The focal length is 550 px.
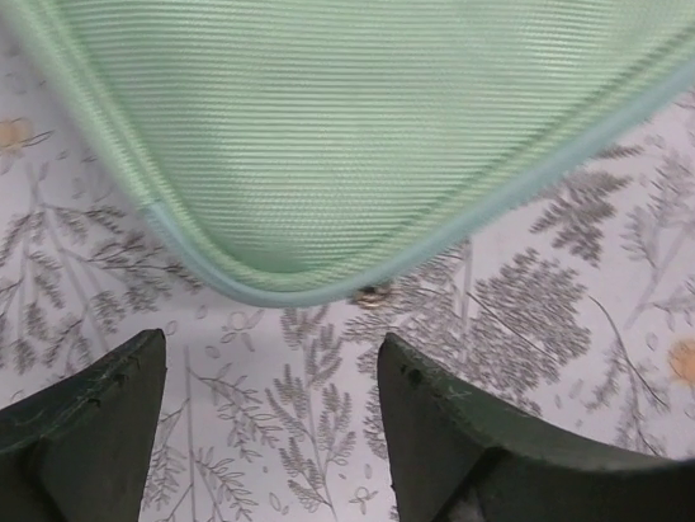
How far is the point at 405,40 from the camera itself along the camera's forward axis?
13.7 centimetres

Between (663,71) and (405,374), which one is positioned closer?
(405,374)

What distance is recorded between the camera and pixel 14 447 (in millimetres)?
66

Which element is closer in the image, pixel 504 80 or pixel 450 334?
pixel 504 80

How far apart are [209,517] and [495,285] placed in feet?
0.540

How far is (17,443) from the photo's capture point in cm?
6.8

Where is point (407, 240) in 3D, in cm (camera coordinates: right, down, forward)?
(1.5, -0.5, 14.3)

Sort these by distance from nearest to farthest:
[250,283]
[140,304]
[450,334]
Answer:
[250,283] < [140,304] < [450,334]

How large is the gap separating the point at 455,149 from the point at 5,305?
195 millimetres

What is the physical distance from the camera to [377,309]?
0.240 metres

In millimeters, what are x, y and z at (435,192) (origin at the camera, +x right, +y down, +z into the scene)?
(22, -17, 144)

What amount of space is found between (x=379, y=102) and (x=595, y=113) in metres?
0.056

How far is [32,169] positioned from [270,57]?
14.2cm

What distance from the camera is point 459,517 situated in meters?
0.084

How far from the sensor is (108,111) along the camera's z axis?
0.424 feet

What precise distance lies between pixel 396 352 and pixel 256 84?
7.4cm

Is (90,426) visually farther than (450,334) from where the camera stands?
No

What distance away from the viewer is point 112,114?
129mm

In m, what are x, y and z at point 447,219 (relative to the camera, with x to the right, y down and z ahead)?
(0.025, -0.011, 0.144)

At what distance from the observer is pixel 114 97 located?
5.08 inches

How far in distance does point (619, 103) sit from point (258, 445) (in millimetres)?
186

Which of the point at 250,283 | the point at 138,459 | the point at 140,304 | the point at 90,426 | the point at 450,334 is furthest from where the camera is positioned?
the point at 450,334

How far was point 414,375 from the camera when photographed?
0.114 m
